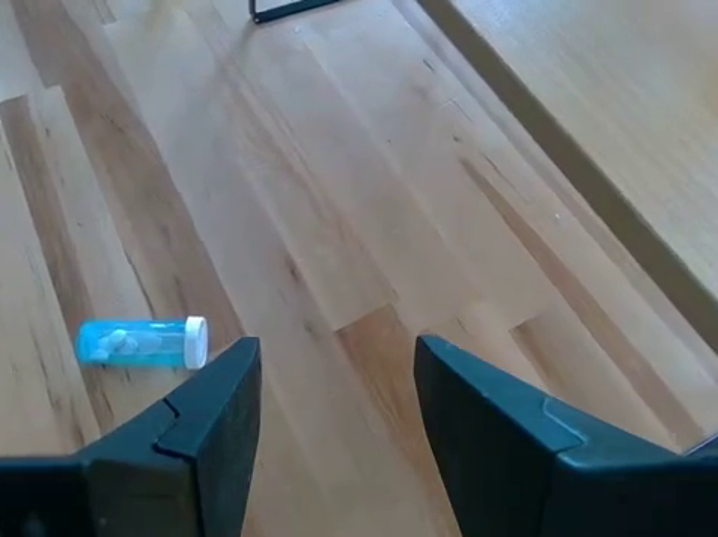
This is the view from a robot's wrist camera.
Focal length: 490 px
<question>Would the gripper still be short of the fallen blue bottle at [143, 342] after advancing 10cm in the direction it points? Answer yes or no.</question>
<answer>Yes</answer>
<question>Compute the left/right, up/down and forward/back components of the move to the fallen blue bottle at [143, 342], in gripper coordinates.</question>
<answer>Left by 9.1cm; down by 6.5cm; forward by 12.5cm</answer>
